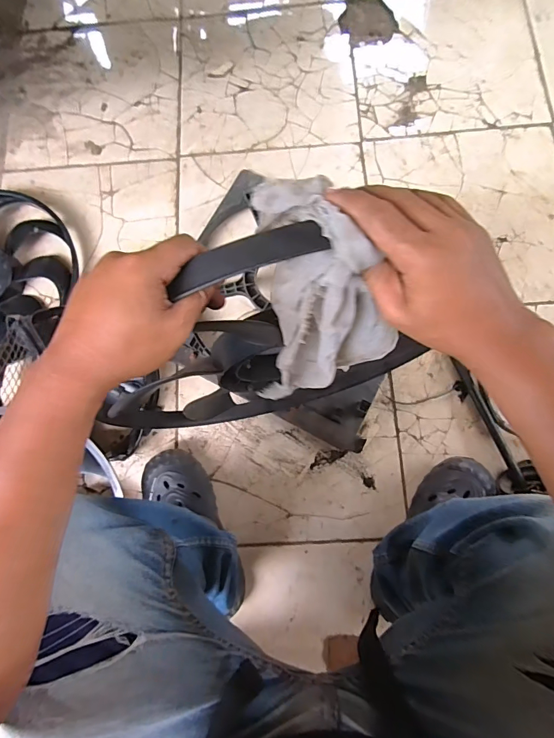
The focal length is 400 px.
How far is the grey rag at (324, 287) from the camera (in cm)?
35.4
